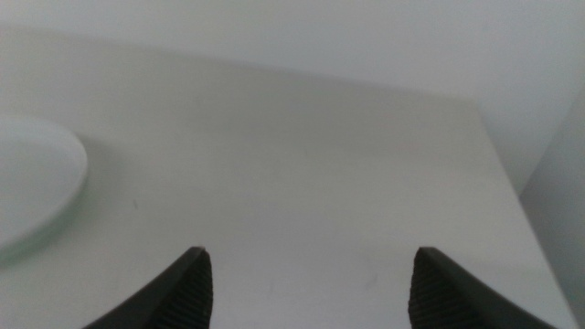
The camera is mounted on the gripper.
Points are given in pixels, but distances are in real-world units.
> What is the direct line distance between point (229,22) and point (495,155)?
40.4 cm.
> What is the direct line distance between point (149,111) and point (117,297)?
26.4 cm.
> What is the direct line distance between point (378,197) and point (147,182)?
22.1 cm.
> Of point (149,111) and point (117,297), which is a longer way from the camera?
Point (149,111).
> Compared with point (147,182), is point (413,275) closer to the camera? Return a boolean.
True
